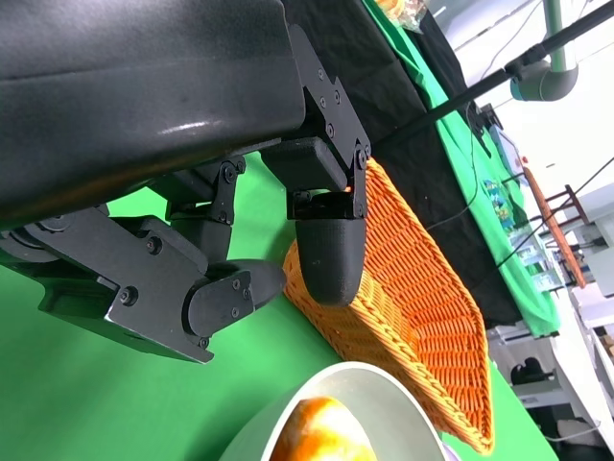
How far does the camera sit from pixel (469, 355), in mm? Pixel (469, 355) has a depth from the camera of 444 millimetres.
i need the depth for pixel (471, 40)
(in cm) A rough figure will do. From the viewpoint of this photo, pixel (471, 40) is 142 centimetres away.
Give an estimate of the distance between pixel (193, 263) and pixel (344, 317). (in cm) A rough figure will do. Going straight from pixel (193, 263) to pixel (344, 317) covers 24 centimetres.
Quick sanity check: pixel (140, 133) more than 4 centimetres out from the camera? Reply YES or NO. YES.
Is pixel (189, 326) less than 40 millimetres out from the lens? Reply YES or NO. NO.
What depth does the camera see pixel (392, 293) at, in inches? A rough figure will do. The camera is separated from pixel (392, 293) by 18 inches.
